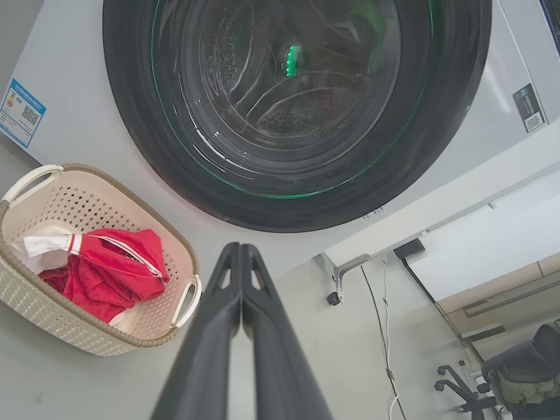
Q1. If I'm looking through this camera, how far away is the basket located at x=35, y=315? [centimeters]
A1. Its depth is about 32.3 cm.

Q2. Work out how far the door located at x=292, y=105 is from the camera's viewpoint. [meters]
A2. I'd estimate 0.451 m.

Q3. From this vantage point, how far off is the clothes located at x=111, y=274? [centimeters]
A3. 38.1 cm from the camera.

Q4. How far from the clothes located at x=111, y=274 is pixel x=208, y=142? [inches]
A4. It comes to 9.6 in.

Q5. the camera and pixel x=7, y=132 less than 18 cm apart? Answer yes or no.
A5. No

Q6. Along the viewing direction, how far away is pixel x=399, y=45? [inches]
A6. 14.9 in, roughly.

